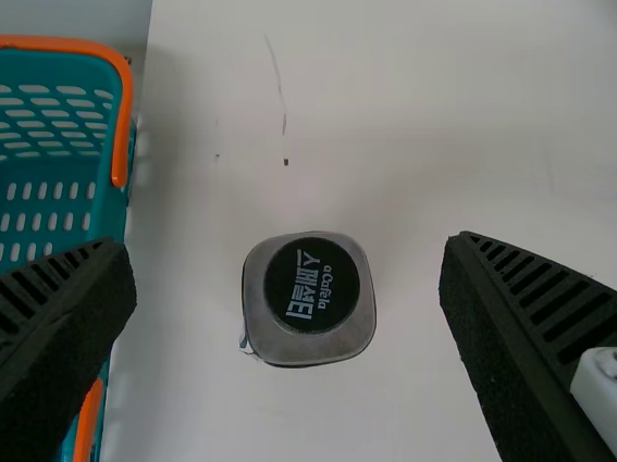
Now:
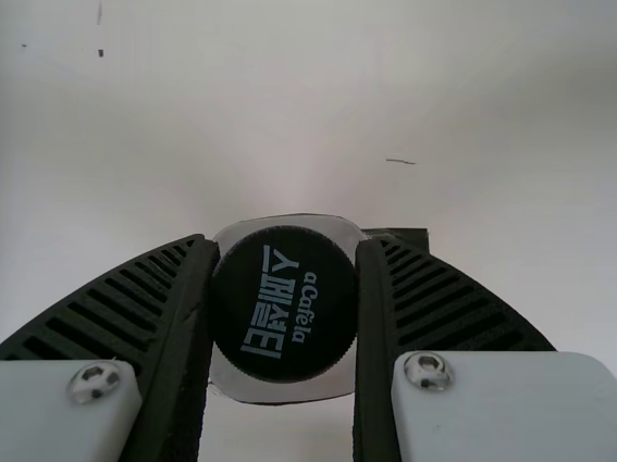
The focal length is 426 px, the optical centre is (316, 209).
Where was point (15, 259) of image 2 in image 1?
[211, 366]
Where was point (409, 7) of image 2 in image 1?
[576, 113]
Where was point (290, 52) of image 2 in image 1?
[463, 160]
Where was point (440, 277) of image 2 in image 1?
on the gripper
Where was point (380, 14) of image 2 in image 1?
[548, 121]
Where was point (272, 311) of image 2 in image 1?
moved
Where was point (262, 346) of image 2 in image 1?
moved
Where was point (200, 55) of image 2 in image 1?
[379, 164]
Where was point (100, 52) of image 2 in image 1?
[285, 161]
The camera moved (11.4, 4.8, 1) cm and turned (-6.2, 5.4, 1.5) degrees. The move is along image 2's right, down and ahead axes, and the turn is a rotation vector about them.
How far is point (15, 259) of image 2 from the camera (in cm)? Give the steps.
Match in image 1: (211, 366)
Lens distortion: small
Corrected for the turn = (211, 366) rotated by (6.2, -5.4, -1.5) degrees = (175, 322)
Parallax in x = 175 − 15 = 160 px
Pixels from centre = 175 − 316 = -141 px
Depth = (focal length × move right − pixels from centre × move ahead) / parallax = (426 × 11.4 − (-141) × 1) / 160 = (4856.4 − (-141)) / 160 = 4997.4 / 160 = 31.2 cm
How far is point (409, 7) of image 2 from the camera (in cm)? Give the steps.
Match in image 1: (576, 113)
Lens distortion: small
Corrected for the turn = (576, 113) rotated by (6.2, -5.4, -1.5) degrees = (528, 63)
Parallax in x = 528 − 409 = 119 px
Pixels from centre = 528 − 316 = 212 px
Depth = (focal length × move right − pixels from centre × move ahead) / parallax = (426 × 11.4 − 212 × 1) / 119 = (4856.4 − 212) / 119 = 4644.4 / 119 = 39.0 cm
